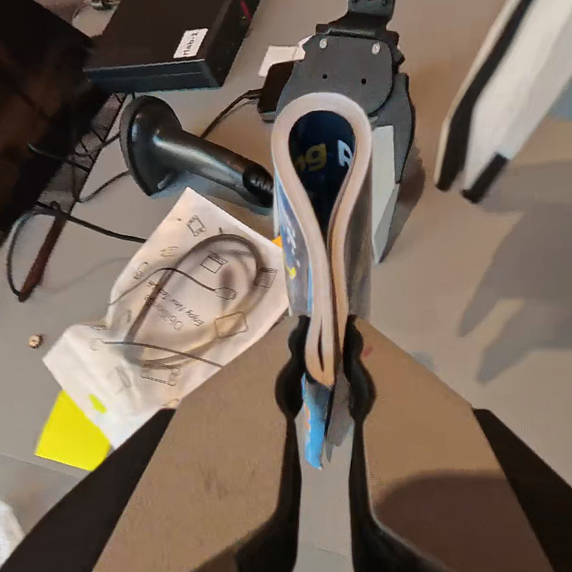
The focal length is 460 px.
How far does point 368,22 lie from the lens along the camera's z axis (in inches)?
14.12

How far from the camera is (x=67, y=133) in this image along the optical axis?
0.65m

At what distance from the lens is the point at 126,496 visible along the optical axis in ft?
0.24

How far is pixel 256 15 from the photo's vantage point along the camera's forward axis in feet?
2.07

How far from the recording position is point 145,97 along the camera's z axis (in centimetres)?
46.7

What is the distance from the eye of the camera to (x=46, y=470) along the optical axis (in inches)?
19.67

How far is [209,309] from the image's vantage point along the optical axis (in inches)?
15.85

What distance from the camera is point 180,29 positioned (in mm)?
604
